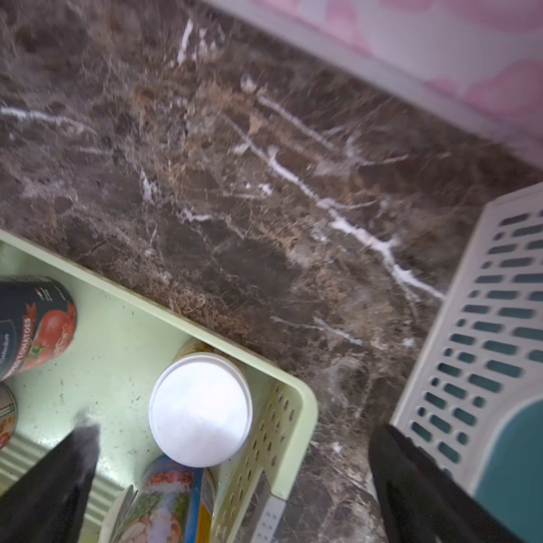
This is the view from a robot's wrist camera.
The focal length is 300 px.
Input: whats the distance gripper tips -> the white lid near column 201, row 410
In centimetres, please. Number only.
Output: 10.9
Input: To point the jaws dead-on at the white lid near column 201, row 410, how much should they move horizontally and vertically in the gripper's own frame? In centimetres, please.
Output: 1.9 left, 7.4 down
